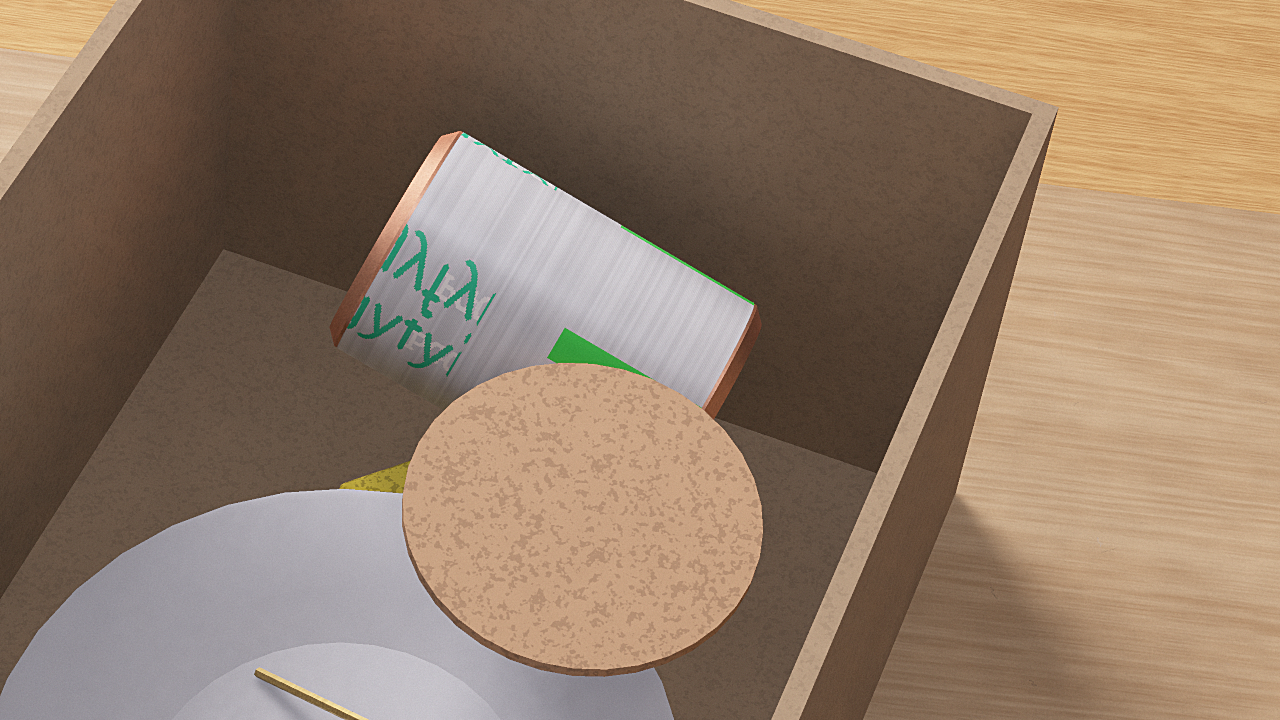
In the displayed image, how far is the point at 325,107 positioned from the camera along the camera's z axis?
1.198 metres

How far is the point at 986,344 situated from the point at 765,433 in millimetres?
114

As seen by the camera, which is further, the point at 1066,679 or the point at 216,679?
the point at 1066,679

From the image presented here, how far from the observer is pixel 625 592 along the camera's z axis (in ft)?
3.452

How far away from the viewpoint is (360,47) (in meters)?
1.175

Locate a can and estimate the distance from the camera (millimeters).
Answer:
(530, 289), 1097 millimeters

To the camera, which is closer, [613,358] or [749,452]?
[613,358]

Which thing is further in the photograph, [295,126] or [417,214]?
[295,126]

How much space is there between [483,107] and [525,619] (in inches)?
7.83

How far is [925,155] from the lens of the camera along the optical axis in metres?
1.125

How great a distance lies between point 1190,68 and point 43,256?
4.781ft

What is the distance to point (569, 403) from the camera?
1086mm

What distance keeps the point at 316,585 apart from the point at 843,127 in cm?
20.6

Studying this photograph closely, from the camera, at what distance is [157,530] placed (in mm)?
1173

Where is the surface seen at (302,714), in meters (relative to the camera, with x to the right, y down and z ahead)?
(-0.095, 0.100, 1.078)

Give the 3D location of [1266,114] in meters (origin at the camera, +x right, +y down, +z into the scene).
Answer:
(0.396, -0.155, 2.411)

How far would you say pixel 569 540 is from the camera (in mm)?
1059

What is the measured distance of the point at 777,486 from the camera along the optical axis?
3.987 feet
